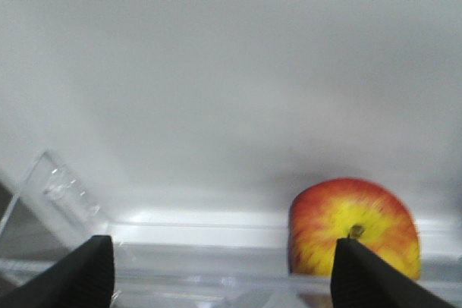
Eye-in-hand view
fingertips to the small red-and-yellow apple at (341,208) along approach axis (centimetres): 6.8
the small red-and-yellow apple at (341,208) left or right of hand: right
